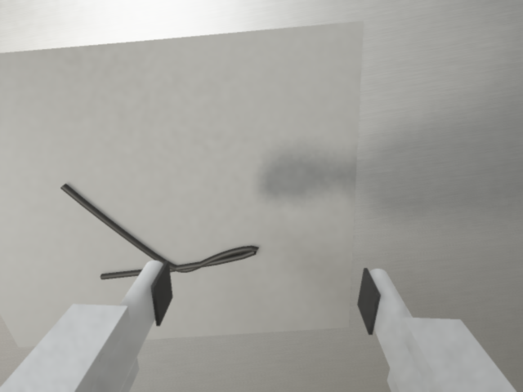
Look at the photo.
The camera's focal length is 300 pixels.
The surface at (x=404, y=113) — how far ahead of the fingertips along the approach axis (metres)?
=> 0.119m
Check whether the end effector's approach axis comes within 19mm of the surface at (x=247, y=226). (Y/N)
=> N
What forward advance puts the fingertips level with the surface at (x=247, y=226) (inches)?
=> 4.6in
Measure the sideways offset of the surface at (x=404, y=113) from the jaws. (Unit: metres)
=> 0.104m to the right
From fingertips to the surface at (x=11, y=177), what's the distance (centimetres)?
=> 23.8cm
